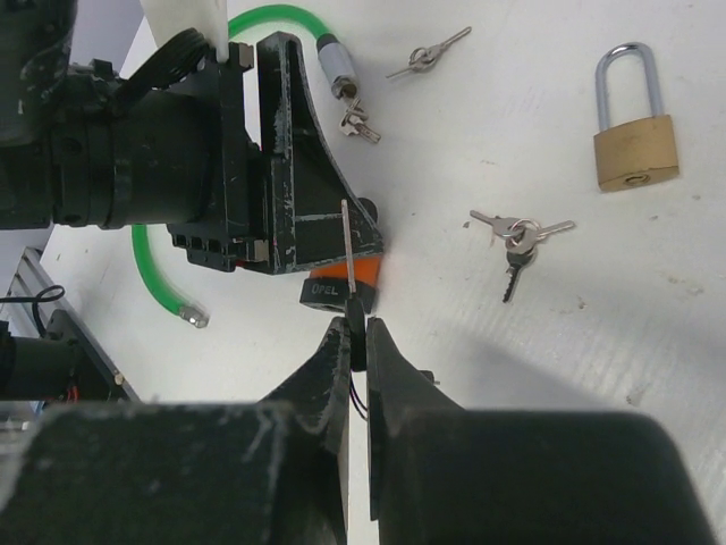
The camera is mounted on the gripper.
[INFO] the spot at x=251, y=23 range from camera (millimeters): 414
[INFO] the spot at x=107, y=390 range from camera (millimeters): 410
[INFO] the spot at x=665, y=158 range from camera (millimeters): 179
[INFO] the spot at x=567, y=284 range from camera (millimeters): 202
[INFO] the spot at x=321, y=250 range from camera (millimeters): 217
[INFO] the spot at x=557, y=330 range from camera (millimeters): 200
